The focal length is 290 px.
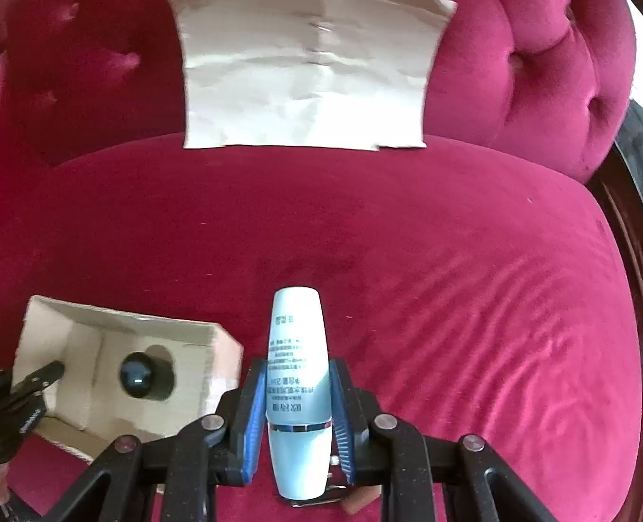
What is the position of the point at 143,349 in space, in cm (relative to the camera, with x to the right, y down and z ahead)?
(-15.8, 7.6, 21.8)

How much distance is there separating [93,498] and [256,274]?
227mm

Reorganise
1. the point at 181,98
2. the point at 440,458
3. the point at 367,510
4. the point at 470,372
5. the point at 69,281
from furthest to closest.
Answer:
1. the point at 181,98
2. the point at 69,281
3. the point at 470,372
4. the point at 367,510
5. the point at 440,458

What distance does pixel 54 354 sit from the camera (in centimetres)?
19.2

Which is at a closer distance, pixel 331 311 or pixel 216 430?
pixel 216 430

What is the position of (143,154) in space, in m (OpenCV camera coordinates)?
(-0.247, -0.159, 0.340)

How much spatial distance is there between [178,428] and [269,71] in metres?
0.391

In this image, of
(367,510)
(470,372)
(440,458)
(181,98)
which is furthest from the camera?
(181,98)

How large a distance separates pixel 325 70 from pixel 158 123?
0.846 ft

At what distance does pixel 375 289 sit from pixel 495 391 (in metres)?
0.151

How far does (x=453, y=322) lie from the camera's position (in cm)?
24.2

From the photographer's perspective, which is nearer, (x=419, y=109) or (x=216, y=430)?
(x=216, y=430)

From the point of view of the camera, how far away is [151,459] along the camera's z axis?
54mm

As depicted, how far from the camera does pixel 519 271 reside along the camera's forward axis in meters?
0.266

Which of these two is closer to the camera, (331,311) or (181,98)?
(331,311)

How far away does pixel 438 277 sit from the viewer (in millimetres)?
261

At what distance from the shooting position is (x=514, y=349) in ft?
0.756

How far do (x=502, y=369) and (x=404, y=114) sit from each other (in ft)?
1.031

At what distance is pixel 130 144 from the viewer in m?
0.357

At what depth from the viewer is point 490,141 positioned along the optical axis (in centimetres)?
36.6

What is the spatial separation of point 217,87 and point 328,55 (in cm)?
14.1

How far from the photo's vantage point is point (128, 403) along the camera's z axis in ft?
0.638

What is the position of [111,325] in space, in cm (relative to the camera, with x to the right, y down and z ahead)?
(-18.1, 5.2, 20.2)
